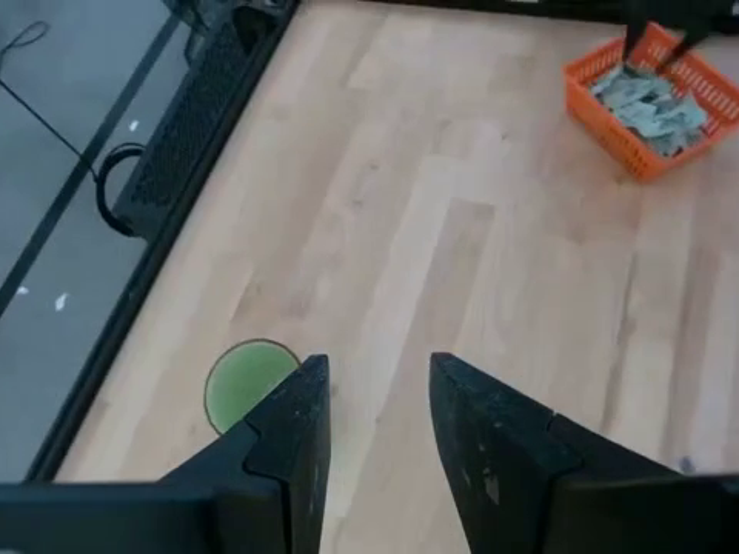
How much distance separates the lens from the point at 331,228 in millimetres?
573

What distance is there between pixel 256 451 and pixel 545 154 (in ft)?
1.898

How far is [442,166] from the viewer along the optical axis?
588 millimetres

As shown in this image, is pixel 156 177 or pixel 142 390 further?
pixel 156 177

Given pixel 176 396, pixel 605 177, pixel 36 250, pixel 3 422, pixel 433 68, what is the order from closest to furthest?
1. pixel 176 396
2. pixel 605 177
3. pixel 433 68
4. pixel 3 422
5. pixel 36 250

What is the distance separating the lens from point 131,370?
532mm

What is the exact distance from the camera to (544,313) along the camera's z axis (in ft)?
1.653

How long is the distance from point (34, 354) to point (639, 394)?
5.618 feet

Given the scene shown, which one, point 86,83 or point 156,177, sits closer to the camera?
point 156,177

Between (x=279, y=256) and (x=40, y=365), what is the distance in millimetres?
1376

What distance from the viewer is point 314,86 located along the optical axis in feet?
2.177

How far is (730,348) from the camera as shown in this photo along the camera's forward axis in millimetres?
470

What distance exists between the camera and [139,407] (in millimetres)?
514

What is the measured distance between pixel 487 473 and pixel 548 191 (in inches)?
20.71

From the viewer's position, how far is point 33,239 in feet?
5.642

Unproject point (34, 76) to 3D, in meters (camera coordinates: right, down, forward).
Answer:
(-1.482, -0.891, 2.082)

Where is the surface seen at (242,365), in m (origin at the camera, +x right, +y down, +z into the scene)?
(-0.109, 0.076, 0.419)
